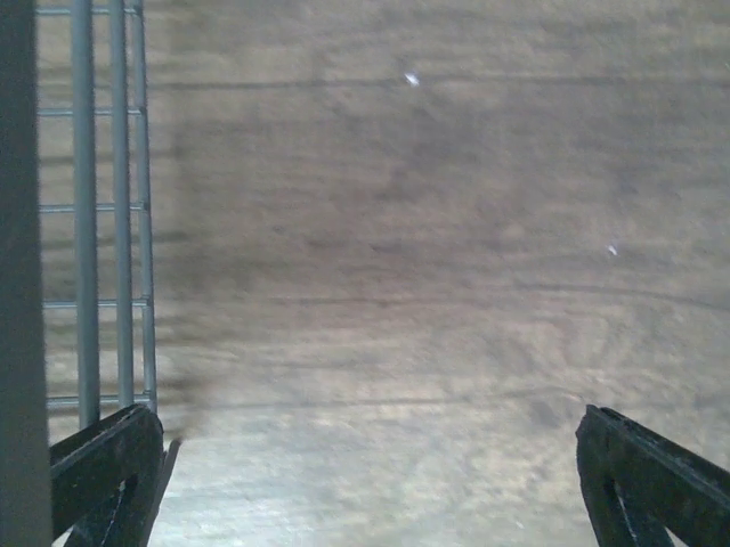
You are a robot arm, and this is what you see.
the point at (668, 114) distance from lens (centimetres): 17.9
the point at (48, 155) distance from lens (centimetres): 15.7
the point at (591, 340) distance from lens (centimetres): 17.9
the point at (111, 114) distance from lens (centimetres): 15.8
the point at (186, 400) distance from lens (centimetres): 16.4
